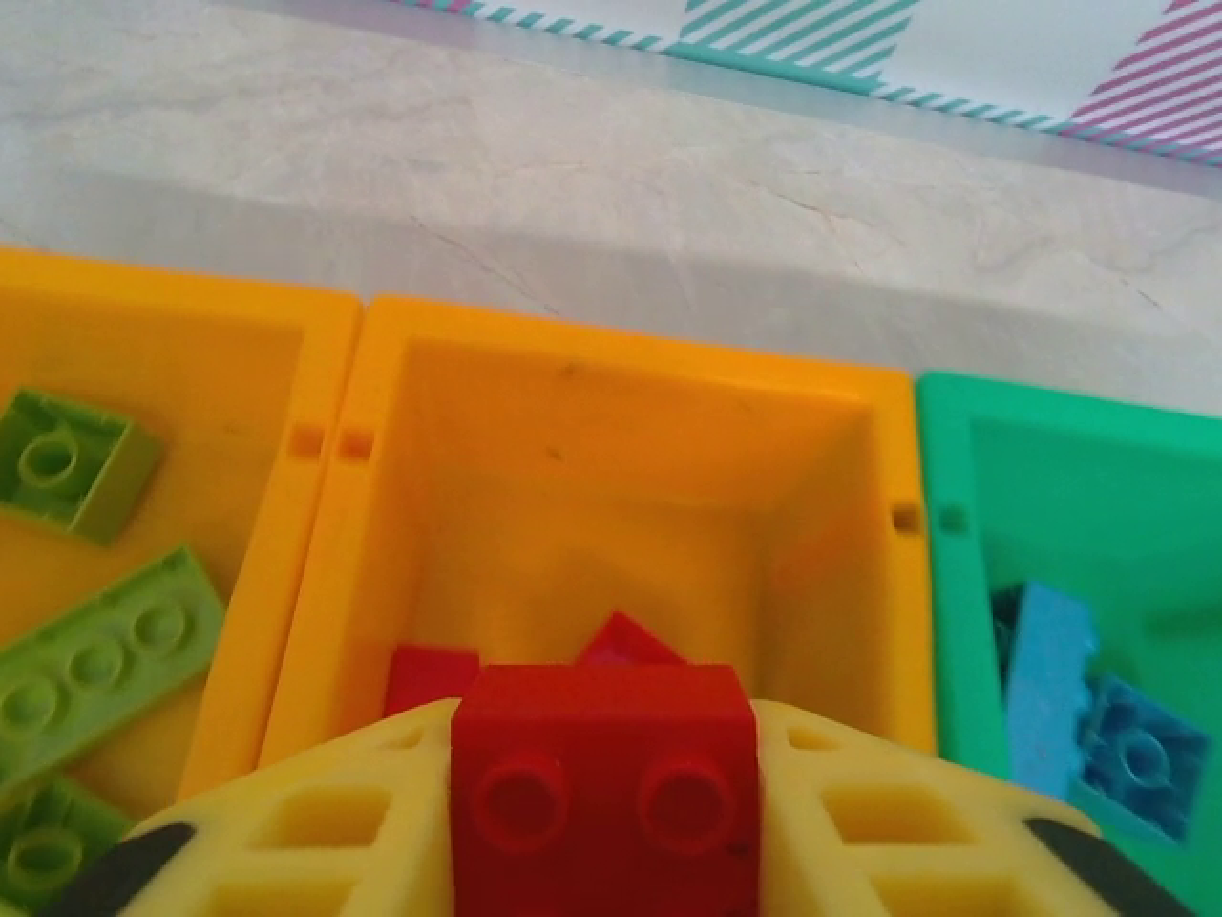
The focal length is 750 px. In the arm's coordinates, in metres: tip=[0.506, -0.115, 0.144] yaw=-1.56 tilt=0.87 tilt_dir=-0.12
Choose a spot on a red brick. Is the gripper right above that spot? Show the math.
Red brick: at (602, 784)
Spot straight below the gripper: (606, 744)
Error right in the picture ≈ -0.003 m
Error up in the picture ≈ -0.005 m
Picture right, in the arm's axes = (cos(yaw), sin(yaw)) = (cos(-1.56), sin(-1.56)) = (0.011, -1.000)
Picture up, in the arm's axes = (-sin(yaw), cos(yaw)) = (1.000, 0.011)
Move = error right × picture right + error up × picture up = -0.003 × (0.011, -1.000) + (-0.005) × (1.000, 0.011) = (-0.005, 0.003) m
New position = tip + move = (0.506, -0.115) + (-0.005, 0.003) = (0.501, -0.112) m
Distance to move = √((-0.005)² + 0.003²) = 0.006 m
Lined up (within 0.02 m)? 0.006 < 0.02, so yes
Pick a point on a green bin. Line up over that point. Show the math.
Green bin: at (1070, 411)
Spot straight below the gripper: (606, 744)
Error right in the picture ≈ 0.112 m
Error up in the picture ≈ 0.071 m
Picture right, in the arm's axes = (cos(yaw), sin(yaw)) = (cos(-1.56), sin(-1.56)) = (0.011, -1.000)
Picture up, in the arm's axes = (-sin(yaw), cos(yaw)) = (1.000, 0.011)
Move = error right × picture right + error up × picture up = 0.112 × (0.011, -1.000) + 0.071 × (1.000, 0.011) = (0.072, -0.111) m
New position = tip + move = (0.506, -0.115) + (0.072, -0.111) = (0.578, -0.226) m
Distance to move = √(0.072² + (-0.111)²) = 0.132 m
Lined up to begin with (within 0.02 m)? 0.132 ≥ 0.02, so no
